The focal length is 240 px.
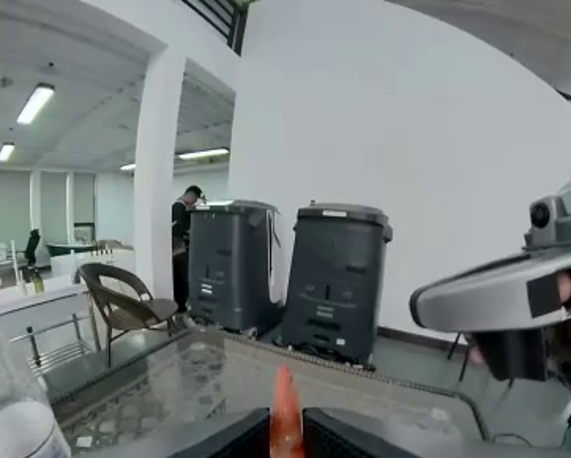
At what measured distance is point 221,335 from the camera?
486 mm

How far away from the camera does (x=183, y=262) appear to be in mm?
2035

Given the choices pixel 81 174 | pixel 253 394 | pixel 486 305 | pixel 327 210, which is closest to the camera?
pixel 486 305

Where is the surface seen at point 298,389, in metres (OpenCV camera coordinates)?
(0.023, 0.262, 0.332)

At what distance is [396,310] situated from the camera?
188.8cm

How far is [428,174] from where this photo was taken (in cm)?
184.5

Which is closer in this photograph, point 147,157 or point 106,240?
point 147,157

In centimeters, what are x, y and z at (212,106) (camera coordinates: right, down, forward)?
(-101.6, -178.1, 333.7)

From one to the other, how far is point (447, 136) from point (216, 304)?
224.5 centimetres

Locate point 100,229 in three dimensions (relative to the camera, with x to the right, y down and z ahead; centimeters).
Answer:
(-460.1, -22.1, 518.8)

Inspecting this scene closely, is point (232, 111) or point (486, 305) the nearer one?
point (486, 305)

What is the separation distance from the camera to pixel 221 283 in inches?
61.75

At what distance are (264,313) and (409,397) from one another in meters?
1.539

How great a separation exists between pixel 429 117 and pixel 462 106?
0.312 metres

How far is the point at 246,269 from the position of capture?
1583 mm

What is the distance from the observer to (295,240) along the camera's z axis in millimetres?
1435

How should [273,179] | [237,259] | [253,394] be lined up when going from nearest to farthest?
[253,394]
[237,259]
[273,179]

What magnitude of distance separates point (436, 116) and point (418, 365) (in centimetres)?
202.9

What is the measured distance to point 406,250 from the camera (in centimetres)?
189.3

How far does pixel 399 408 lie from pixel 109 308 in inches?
53.95

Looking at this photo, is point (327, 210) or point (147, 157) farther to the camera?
point (147, 157)

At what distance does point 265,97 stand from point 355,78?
2.839 feet

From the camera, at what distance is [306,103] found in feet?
7.299
